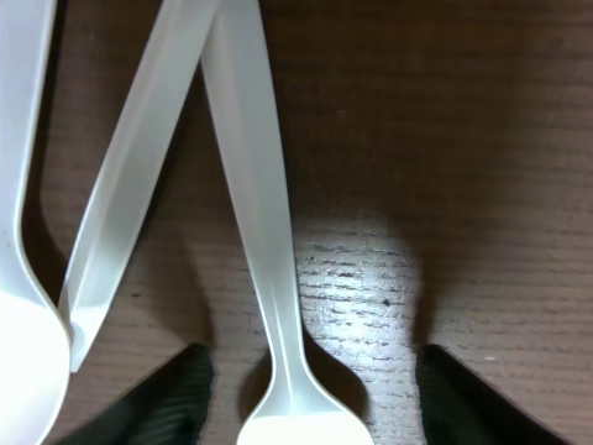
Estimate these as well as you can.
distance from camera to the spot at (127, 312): 3.8in
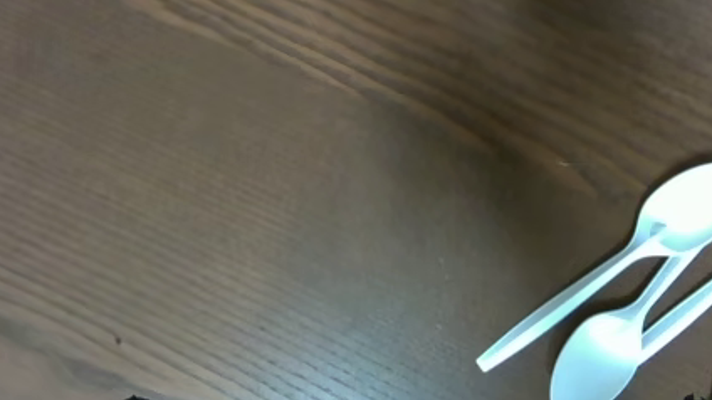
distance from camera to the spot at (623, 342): 10.5in
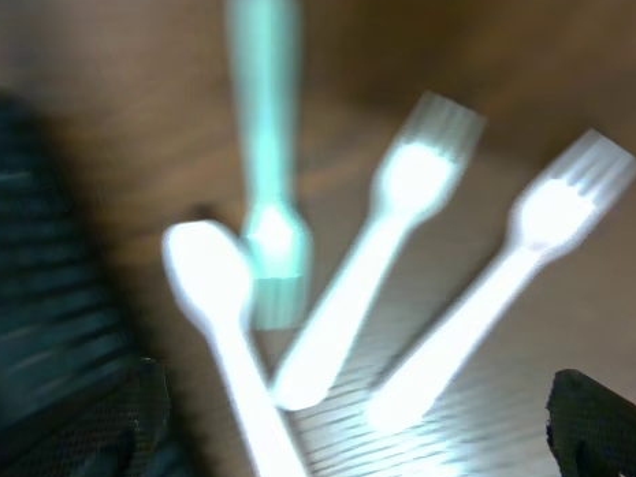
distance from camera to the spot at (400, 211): 8.0in
